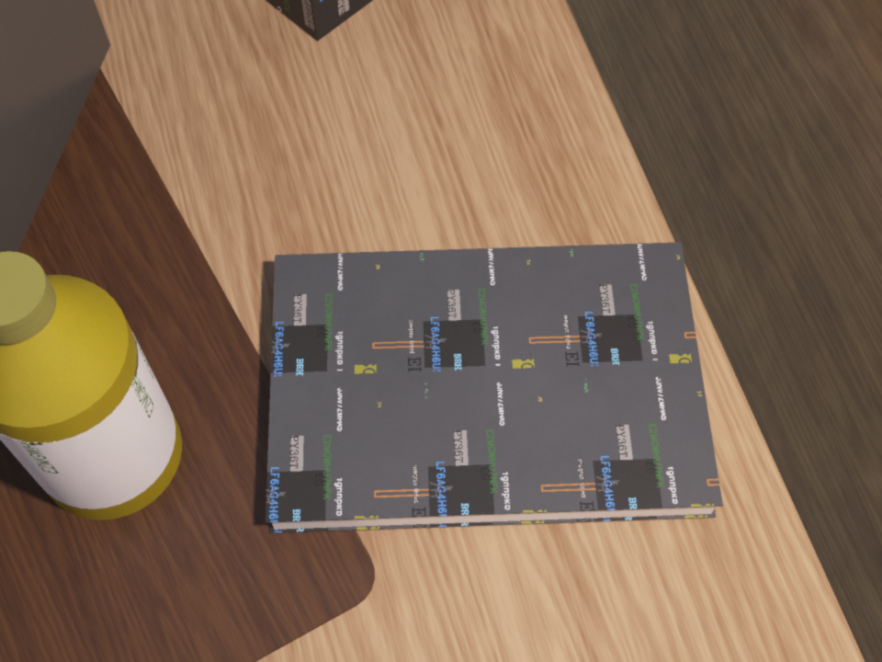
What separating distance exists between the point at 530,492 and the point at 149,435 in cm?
16.5

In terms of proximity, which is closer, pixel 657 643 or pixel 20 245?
pixel 657 643

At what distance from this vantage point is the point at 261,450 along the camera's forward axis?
535 millimetres

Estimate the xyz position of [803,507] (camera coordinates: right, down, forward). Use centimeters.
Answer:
(25.3, 12.4, 81.0)

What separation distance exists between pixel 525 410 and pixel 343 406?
83 millimetres

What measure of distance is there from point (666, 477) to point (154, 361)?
24.6cm

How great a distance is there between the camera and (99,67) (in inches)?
25.23

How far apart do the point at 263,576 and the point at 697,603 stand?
0.623 feet

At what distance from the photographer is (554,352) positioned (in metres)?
0.541

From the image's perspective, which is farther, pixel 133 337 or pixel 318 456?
pixel 318 456

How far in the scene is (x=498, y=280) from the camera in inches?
22.02

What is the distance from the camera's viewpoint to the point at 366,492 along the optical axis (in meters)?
0.509

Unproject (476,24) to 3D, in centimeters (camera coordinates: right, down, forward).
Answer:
(2.0, -17.4, 65.9)

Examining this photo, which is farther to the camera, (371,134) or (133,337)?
(371,134)

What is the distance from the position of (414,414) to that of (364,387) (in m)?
0.027

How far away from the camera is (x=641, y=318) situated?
1.803ft

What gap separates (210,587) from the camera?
505 millimetres

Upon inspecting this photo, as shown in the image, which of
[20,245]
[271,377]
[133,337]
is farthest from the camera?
[20,245]

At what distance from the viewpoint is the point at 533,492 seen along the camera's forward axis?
0.509 metres

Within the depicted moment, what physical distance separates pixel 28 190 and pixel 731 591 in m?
0.391

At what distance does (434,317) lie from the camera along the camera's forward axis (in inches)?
21.64

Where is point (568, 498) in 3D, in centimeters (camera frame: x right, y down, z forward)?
(5.6, 7.3, 50.7)

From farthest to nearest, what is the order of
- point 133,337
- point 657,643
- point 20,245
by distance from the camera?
1. point 20,245
2. point 657,643
3. point 133,337
